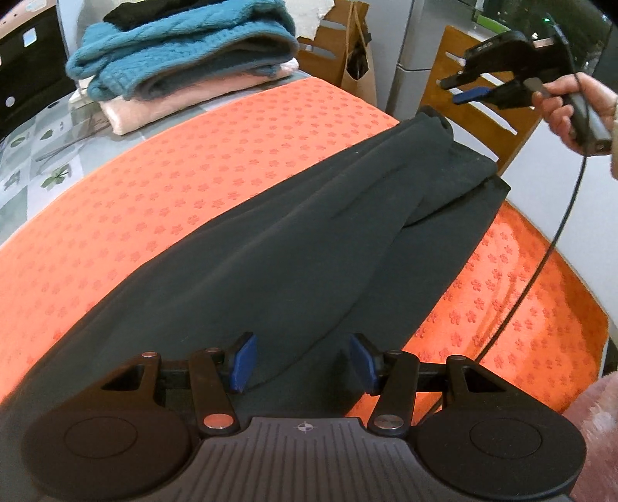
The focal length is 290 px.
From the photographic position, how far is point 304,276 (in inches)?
7.48

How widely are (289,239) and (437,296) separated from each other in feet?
0.41

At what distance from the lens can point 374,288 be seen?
0.693ft

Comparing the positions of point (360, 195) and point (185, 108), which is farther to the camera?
point (185, 108)

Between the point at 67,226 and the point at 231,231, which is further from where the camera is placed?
the point at 67,226

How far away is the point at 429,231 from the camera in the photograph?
0.793 feet

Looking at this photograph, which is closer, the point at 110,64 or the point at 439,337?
the point at 439,337

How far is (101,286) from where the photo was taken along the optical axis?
207 millimetres

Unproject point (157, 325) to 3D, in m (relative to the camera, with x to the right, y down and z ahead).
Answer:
(-0.094, 0.036, 0.165)

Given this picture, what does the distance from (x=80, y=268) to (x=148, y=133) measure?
0.21 metres

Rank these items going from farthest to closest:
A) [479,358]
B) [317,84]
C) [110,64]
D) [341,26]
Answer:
[341,26] > [317,84] > [110,64] > [479,358]

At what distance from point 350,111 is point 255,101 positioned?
0.455 ft

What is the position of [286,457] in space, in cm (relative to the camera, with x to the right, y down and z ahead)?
(-0.4, 3.9, 5.1)

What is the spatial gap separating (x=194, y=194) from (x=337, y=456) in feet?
0.88

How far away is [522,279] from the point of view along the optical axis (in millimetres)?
237

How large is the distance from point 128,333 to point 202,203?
14.5cm

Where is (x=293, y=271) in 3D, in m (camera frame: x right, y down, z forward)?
(-0.008, 0.002, 0.189)

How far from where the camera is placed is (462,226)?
249 millimetres

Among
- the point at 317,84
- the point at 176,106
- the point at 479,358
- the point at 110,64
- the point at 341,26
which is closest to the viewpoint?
the point at 479,358

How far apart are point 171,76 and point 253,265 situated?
0.999 ft

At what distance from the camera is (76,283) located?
0.20 meters

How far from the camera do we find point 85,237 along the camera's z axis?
23.1 cm

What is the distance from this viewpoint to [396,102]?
103.0cm
